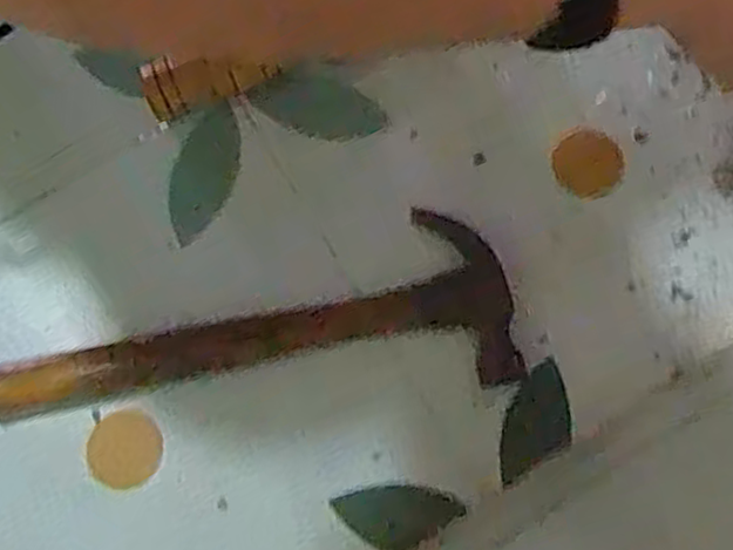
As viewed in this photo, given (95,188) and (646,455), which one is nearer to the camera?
(646,455)

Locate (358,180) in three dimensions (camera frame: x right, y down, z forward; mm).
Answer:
(-4, -54, 465)

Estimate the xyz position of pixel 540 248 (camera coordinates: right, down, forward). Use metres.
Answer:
(0.097, -0.015, 0.456)

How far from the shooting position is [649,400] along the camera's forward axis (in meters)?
0.436

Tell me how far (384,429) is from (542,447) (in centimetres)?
8.4

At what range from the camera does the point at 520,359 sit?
43.8cm

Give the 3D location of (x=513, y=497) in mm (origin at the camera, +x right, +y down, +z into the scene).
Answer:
(77, 116, 431)

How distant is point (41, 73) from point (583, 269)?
331mm

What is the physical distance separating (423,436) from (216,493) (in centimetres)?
11.3

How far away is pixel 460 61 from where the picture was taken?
47.6 centimetres

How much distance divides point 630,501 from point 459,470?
89mm

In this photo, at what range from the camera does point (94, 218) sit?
469 millimetres

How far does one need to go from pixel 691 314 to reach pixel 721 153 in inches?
3.77

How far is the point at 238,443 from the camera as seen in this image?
0.447 metres

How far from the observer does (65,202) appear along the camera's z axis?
46.6 cm

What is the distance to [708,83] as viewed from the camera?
1.523 ft

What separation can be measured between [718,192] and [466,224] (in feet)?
0.469

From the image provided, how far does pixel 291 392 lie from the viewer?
1.498ft

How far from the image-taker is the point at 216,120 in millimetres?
466
